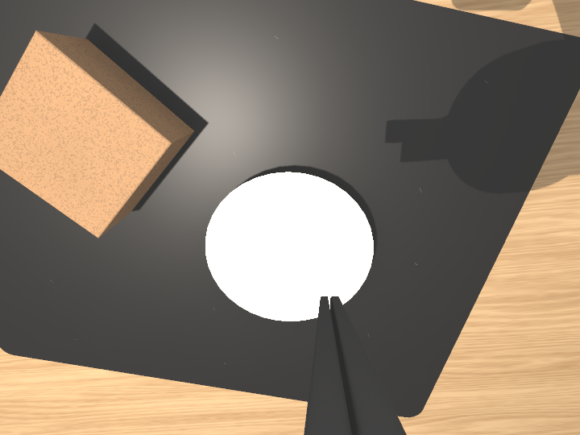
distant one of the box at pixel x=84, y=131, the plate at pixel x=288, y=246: the plate
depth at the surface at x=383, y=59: 25 cm
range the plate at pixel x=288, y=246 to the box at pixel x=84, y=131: 17 cm
